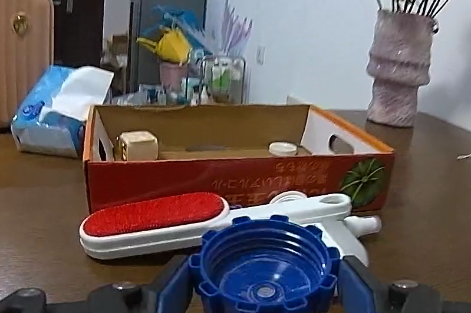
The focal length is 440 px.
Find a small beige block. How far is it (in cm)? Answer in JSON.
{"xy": [140, 146], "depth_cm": 55.3}
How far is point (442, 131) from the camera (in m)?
0.910
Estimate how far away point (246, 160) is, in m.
0.419
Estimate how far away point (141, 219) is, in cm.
35.5
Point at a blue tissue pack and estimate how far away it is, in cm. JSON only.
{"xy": [55, 135], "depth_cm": 53.8}
